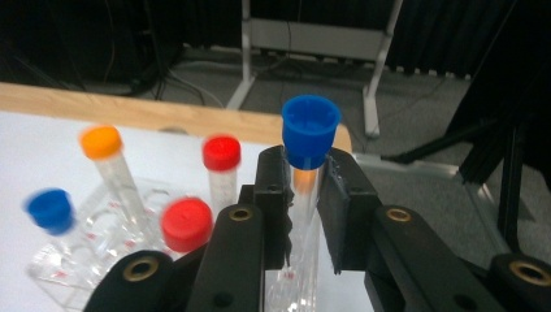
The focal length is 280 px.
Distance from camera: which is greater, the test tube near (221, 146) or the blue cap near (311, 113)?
the test tube

